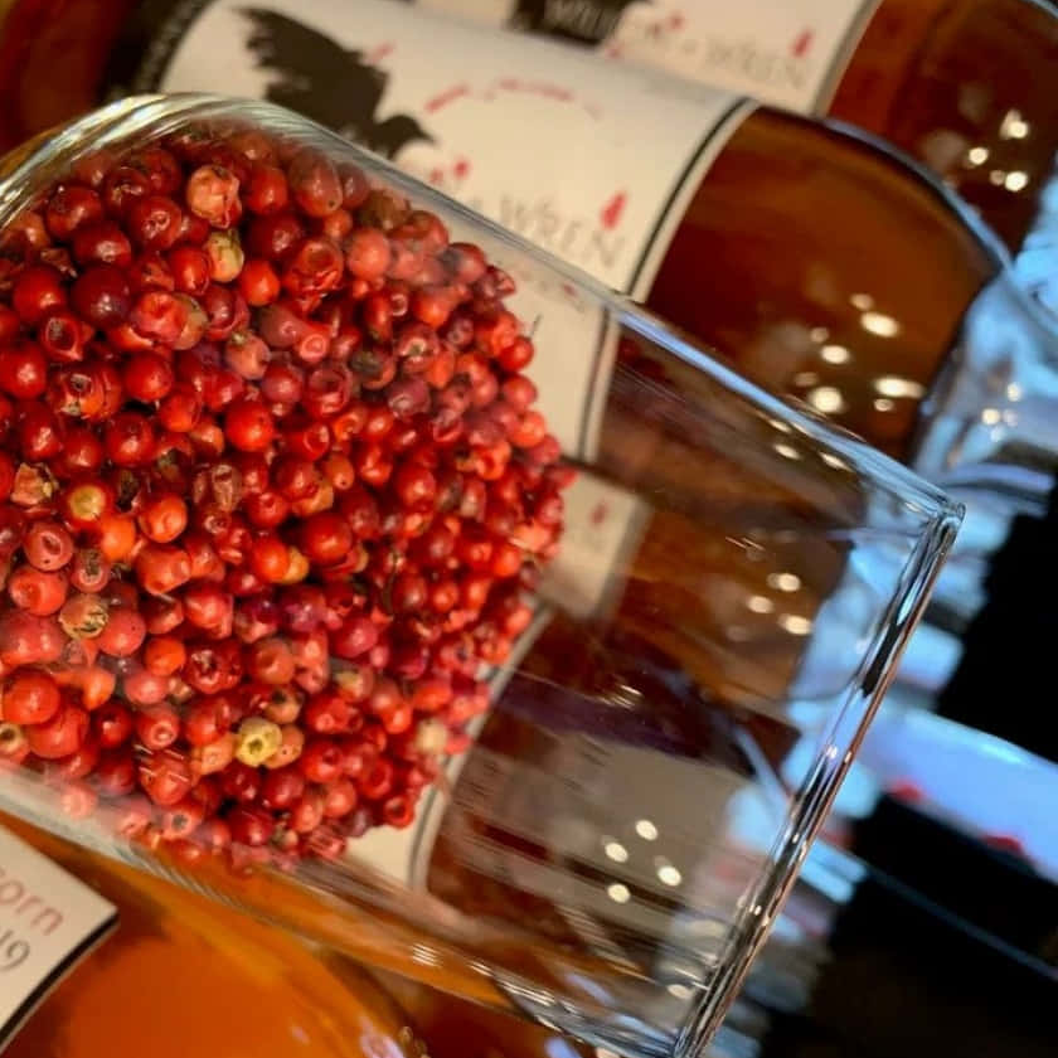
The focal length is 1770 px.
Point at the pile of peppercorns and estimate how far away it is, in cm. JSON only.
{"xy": [213, 499], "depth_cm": 16.1}
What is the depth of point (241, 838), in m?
0.176
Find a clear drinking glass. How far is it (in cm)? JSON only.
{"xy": [582, 680], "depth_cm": 19.1}
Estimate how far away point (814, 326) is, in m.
0.215
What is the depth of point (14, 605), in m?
0.156
